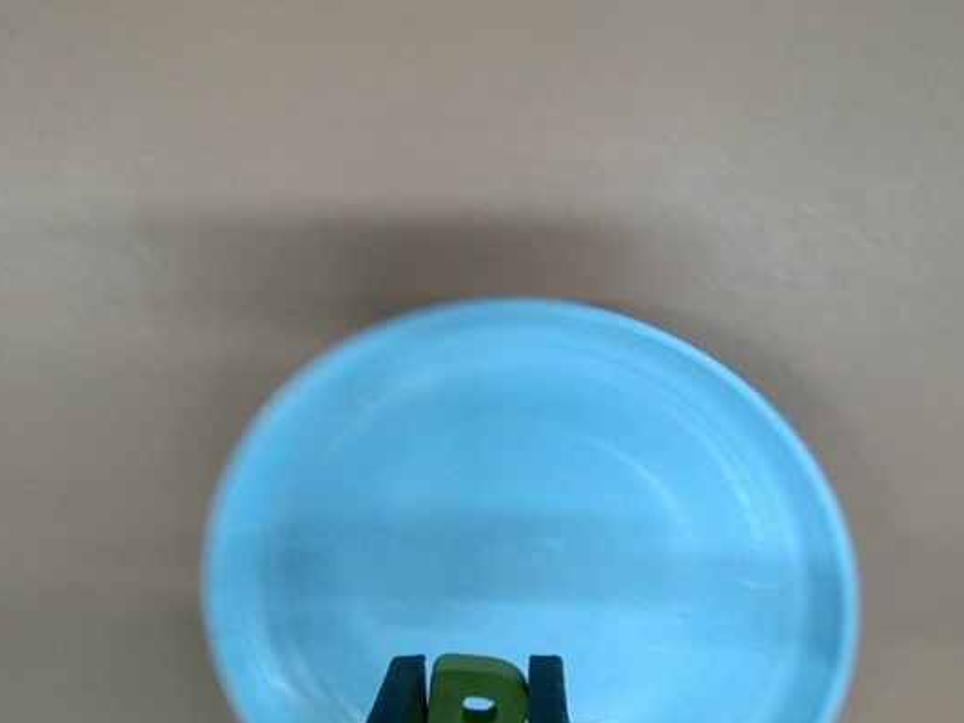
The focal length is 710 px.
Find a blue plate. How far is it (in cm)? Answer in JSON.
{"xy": [511, 480], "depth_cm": 22.5}
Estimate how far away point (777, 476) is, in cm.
20.8
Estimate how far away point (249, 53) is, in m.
0.21
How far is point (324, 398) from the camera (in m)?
0.21
